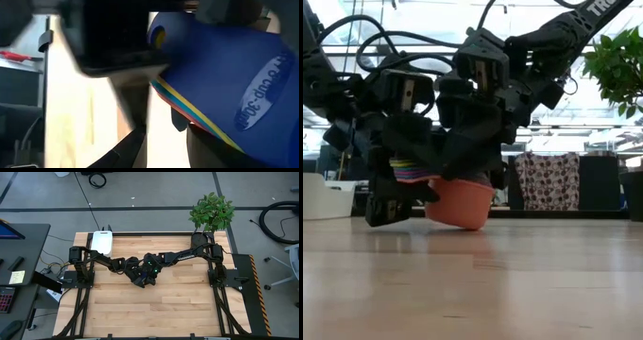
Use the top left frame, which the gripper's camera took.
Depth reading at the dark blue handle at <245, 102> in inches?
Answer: 2.9 inches.
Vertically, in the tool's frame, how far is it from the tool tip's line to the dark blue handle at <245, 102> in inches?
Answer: 1.1 inches up.
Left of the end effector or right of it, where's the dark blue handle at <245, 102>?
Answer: Right.
